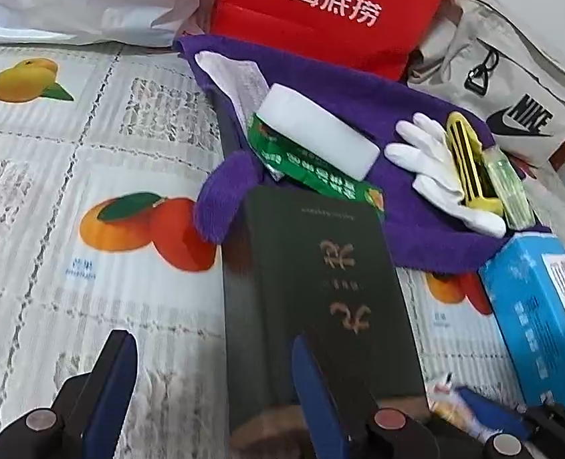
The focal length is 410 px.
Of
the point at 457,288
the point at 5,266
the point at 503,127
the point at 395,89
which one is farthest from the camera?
the point at 503,127

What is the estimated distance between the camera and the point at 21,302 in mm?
176

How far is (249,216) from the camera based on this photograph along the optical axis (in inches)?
7.80

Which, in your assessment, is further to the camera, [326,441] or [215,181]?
[215,181]

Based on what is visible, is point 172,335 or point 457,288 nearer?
point 172,335

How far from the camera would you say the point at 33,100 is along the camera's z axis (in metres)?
0.263

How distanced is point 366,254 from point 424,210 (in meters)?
0.169

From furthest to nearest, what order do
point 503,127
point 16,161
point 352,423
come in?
point 503,127, point 16,161, point 352,423

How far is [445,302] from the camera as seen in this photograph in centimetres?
30.0

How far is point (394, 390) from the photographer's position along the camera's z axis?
0.161m

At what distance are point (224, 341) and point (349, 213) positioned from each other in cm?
9.5

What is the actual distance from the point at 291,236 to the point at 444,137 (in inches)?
10.68

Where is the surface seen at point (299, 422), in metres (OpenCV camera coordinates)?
(0.008, 0.071, 0.141)

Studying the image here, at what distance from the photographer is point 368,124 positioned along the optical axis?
0.406 metres

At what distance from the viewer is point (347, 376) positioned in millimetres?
96

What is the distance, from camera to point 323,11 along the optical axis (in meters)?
0.385

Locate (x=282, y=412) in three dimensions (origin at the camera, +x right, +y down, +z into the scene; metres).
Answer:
(0.002, 0.067, 0.141)

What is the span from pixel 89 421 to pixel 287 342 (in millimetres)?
98

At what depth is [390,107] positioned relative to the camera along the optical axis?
0.434 m

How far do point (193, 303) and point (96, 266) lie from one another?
5.8 centimetres

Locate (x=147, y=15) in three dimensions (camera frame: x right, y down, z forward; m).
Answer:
(-0.112, -0.192, 0.314)

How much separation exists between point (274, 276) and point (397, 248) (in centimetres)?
12.7

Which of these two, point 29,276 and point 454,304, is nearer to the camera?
point 29,276
